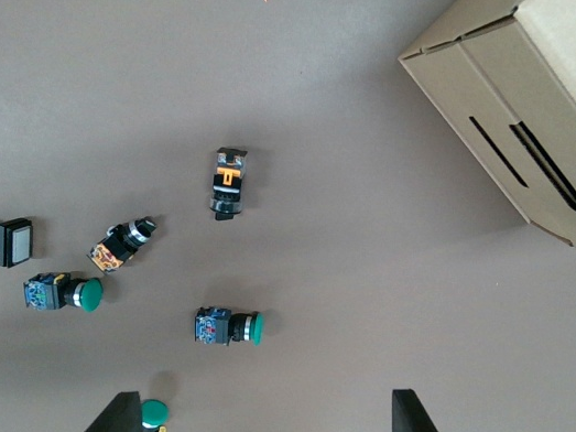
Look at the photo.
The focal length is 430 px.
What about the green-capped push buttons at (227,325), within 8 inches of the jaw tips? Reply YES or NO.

NO

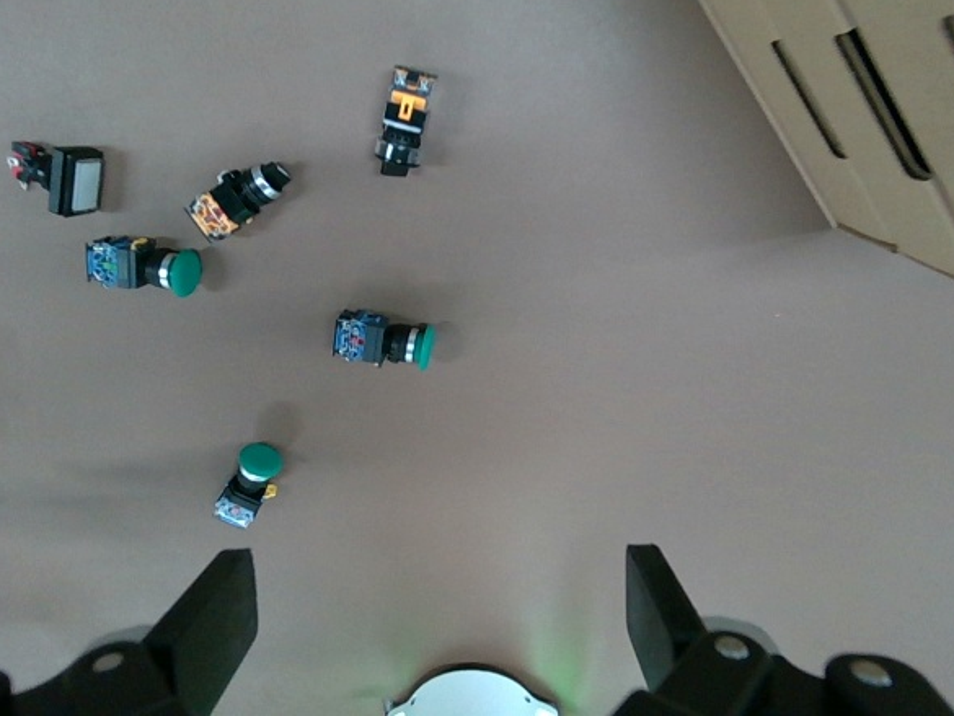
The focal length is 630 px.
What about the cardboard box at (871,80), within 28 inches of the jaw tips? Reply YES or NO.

YES

